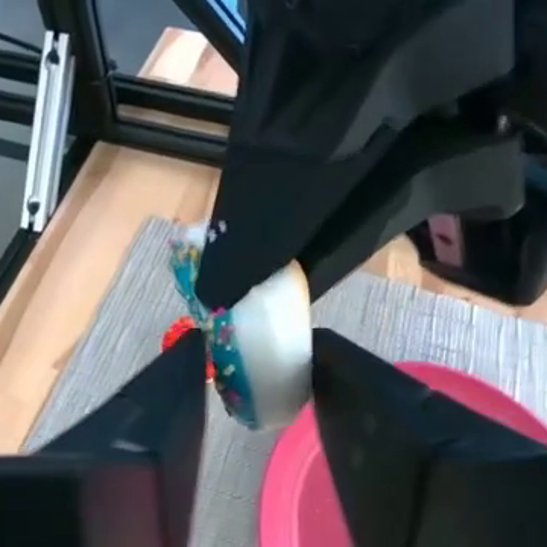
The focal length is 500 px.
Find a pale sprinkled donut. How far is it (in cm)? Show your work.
Location: (260, 353)
Endpoints: (206, 339), (309, 303)
Span in the image = sqrt((309 - 206)**2 + (339 - 303)**2) = 109 px
Actual span ~ 2.2 cm
Depth = focal length * actual span / span in the image = 500 * 2.2 / 109 = 10.1 cm
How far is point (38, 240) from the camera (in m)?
0.399
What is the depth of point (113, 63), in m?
0.402
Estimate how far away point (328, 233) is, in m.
0.112
